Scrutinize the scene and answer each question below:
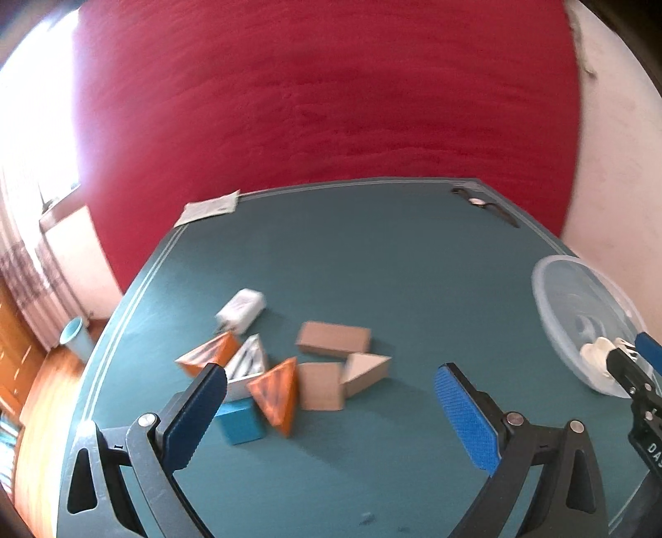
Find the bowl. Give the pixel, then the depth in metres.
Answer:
[550, 290], 0.240 metres

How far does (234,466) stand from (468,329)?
239mm

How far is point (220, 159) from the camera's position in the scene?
515 millimetres

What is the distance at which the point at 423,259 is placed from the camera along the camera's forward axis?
315 millimetres

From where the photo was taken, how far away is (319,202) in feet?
1.546

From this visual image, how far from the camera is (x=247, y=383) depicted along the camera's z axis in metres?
0.175

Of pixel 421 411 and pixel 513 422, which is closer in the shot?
pixel 513 422

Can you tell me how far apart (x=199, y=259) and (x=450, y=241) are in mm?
384

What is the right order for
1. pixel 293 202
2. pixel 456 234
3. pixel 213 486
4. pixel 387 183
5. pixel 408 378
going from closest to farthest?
pixel 213 486 → pixel 408 378 → pixel 456 234 → pixel 293 202 → pixel 387 183

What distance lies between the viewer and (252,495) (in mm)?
129

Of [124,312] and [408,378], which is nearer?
[408,378]

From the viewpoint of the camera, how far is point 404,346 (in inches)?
8.63

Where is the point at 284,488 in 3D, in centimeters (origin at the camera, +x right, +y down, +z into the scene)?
(-3.3, 13.5, 13.5)

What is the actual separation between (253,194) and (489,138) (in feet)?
2.082

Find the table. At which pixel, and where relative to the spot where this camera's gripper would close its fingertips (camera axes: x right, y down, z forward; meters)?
[372, 258], offset (0.051, -0.078, 0.193)

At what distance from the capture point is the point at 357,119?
19.24 inches

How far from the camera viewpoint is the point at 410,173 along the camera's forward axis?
1.877ft

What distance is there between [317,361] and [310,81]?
567 millimetres

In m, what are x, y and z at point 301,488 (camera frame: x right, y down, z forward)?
(-0.021, 0.133, 0.135)
